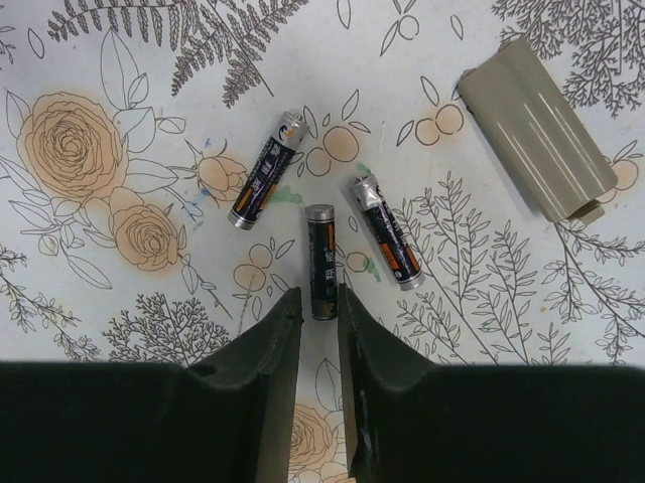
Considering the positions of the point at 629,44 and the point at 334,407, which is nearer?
the point at 629,44

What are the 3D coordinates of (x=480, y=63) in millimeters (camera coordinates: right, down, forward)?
(50, -58, 125)

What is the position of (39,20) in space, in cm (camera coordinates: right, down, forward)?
(-9.5, -7.6, 13.2)

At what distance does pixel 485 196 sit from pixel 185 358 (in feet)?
0.442

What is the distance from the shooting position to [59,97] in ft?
0.455

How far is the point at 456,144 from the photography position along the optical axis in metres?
0.132

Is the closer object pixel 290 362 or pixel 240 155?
pixel 290 362

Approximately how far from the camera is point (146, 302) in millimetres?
160

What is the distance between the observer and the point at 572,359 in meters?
0.152

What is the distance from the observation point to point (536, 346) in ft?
0.498

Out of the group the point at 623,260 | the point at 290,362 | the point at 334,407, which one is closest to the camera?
the point at 290,362

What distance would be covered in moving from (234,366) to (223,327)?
3.49 inches

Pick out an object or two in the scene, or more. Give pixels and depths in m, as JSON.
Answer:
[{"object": "batteries", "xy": [323, 257], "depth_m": 0.140}, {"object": "tablecloth", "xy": [485, 331], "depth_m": 0.152}, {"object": "cover", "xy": [534, 125], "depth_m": 0.125}]

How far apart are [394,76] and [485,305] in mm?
88

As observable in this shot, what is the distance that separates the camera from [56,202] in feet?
0.495

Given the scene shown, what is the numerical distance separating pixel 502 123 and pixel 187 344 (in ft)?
0.475

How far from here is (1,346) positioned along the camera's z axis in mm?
173

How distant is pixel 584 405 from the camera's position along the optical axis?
3.2 centimetres
